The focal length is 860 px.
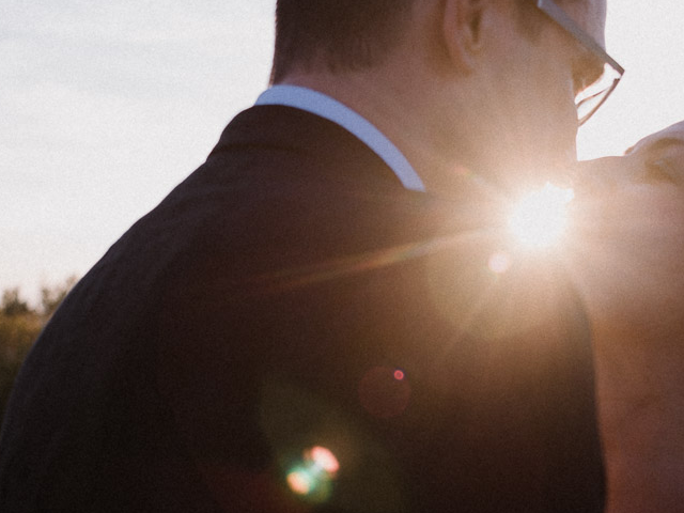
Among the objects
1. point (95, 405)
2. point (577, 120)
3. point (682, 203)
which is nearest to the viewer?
point (95, 405)

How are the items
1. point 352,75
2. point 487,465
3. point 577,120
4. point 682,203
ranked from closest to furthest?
point 487,465, point 352,75, point 577,120, point 682,203

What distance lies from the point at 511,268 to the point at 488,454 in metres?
0.21

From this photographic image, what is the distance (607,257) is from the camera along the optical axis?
2.74 m

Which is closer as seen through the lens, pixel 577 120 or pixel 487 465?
pixel 487 465

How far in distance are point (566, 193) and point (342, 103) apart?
3.94 feet

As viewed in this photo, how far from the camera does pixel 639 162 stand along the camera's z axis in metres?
2.88

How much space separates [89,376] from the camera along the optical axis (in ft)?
3.21

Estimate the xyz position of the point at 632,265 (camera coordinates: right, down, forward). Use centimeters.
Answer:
(94, 3, 272)

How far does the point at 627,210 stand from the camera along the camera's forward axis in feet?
9.04

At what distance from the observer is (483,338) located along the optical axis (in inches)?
33.2

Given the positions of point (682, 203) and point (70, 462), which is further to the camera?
point (682, 203)

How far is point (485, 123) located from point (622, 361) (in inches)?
59.8

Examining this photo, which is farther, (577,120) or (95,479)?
(577,120)

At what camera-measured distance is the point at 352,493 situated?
2.62ft

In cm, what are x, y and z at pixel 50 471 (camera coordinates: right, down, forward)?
(-32, 24, 98)

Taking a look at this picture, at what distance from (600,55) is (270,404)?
1217 mm

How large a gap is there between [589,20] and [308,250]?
3.48 feet

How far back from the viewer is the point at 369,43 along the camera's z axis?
1.42 m

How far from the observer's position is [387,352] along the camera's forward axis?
83 cm

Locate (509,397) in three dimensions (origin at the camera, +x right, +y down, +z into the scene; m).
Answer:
(0.16, 0.14, 0.82)

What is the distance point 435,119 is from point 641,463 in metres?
1.69

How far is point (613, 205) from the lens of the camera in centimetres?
277
